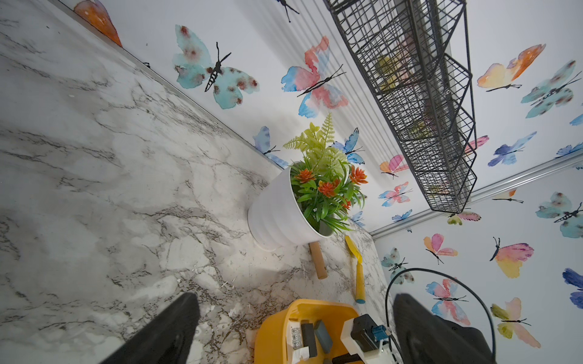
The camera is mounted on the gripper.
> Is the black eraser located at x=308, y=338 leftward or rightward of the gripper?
right
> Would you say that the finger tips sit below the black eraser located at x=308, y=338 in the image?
no
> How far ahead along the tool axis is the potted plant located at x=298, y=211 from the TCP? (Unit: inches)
6.9
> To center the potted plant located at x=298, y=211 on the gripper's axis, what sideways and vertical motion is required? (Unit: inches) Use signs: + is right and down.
(0.2, 2.8)
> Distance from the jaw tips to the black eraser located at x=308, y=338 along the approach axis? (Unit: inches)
5.2
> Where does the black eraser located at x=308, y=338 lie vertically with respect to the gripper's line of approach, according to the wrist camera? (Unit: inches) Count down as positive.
10.8
